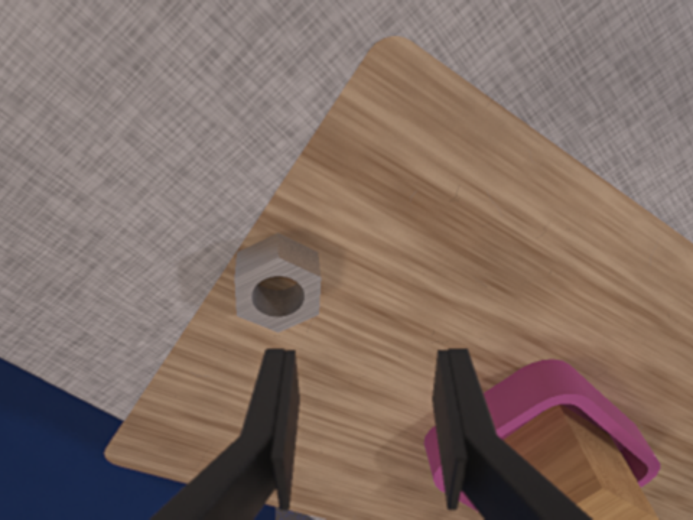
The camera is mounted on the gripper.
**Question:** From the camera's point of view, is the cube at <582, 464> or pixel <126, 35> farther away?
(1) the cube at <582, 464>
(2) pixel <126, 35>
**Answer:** (1)

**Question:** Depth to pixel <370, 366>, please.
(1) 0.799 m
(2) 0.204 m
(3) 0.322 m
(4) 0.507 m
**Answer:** (3)

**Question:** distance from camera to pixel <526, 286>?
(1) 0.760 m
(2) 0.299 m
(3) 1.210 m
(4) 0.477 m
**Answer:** (2)

